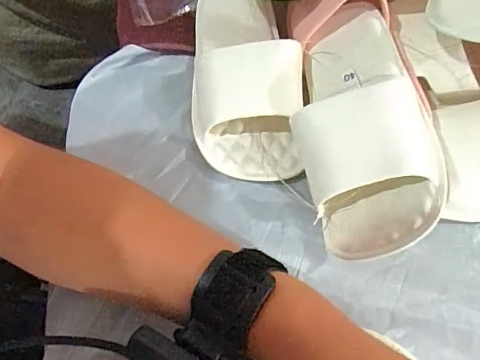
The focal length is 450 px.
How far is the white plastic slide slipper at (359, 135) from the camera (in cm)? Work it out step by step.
Opposite edges: (335, 31), (402, 250)
True size parallel to the image plane: about 18.5 cm
Apparent size = sqrt((402 - 335)^2 + (250 - 31)^2) = 229 px
Distance = focal length * true size / apparent size = 450 * 18.5 / 229 = 36.4 cm
